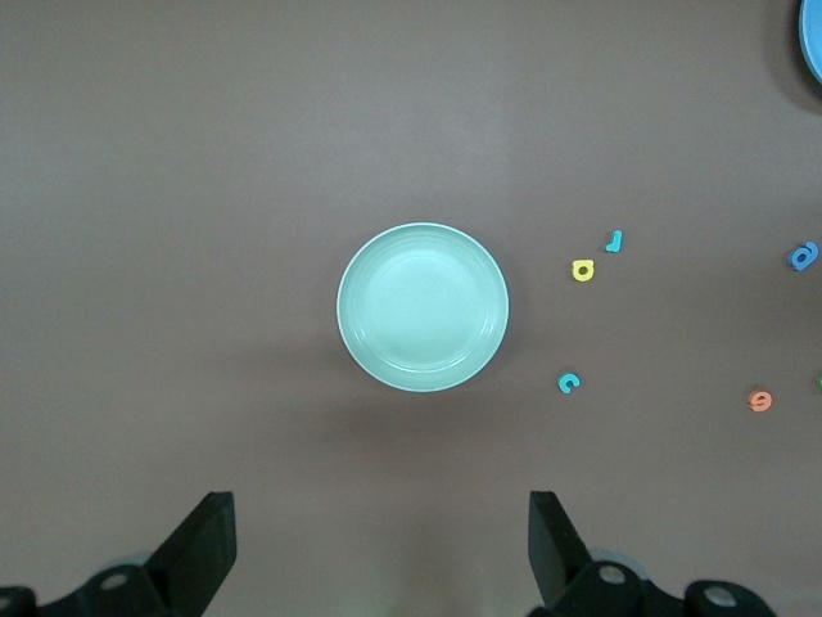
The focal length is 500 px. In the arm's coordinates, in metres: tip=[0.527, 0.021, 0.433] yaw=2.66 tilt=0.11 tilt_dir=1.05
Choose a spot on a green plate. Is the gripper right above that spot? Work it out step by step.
Green plate: pixel (424, 295)
Where the gripper would land: (407, 293)
Gap right in the image: about 0.019 m
Gap up in the image: about -0.002 m
Image right, in the arm's axes = (cos(yaw), sin(yaw)) = (cos(2.66), sin(2.66)) = (-0.886, 0.463)
Image up, in the arm's axes = (-sin(yaw), cos(yaw)) = (-0.463, -0.886)
Move = gap right * image right + gap up * image up = 0.019 * (-0.886, 0.463) + (-0.002) * (-0.463, -0.886) = (-0.016, 0.011) m
New position = tip + move = (0.527, 0.021) + (-0.016, 0.011) = (0.511, 0.032) m
Length of the move = sqrt((-0.016)^2 + 0.011^2) = 0.019 m
Lined up (within 0.02 m)? 0.019 < 0.02, so yes
